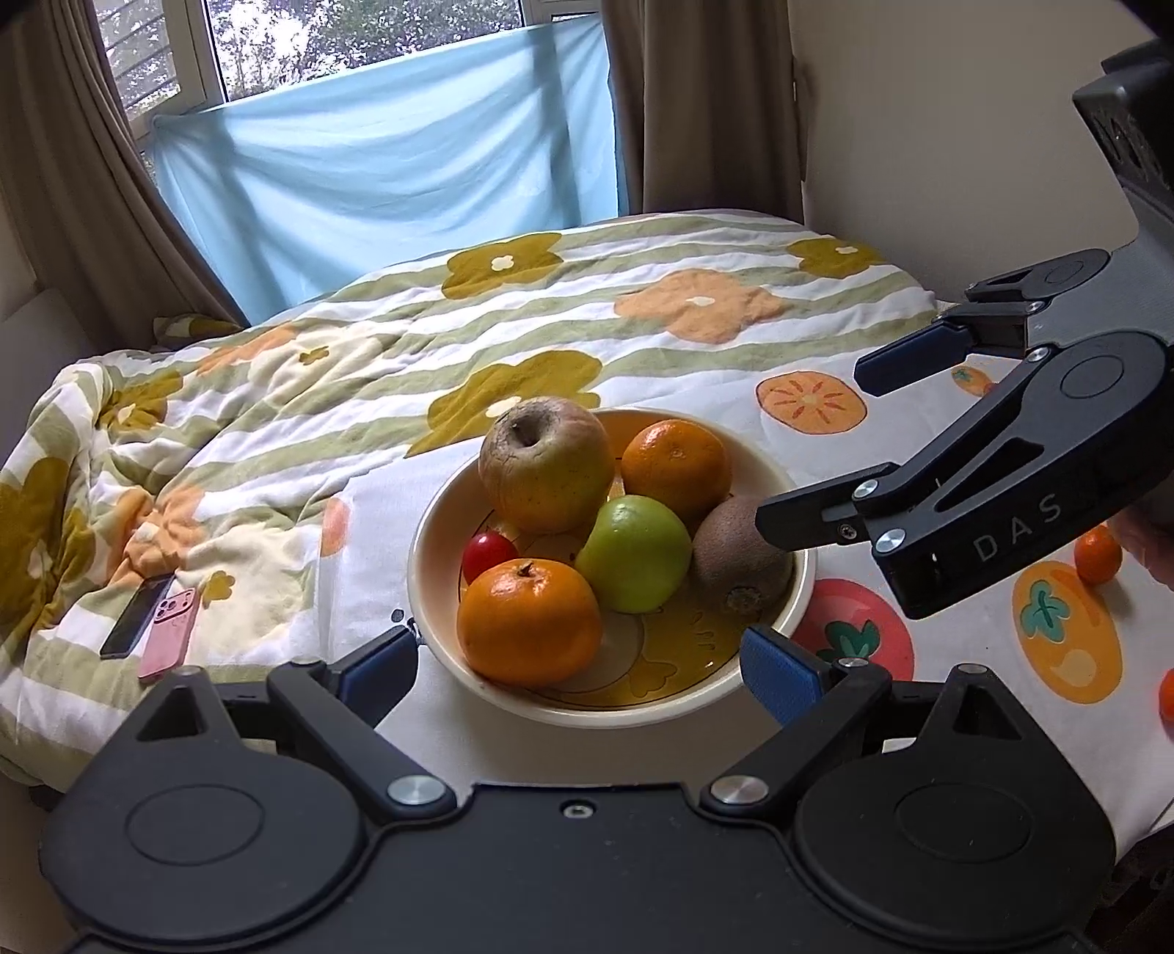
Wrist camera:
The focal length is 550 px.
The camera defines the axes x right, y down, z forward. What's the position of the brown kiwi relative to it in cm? (7.1, 1.9, 23.4)
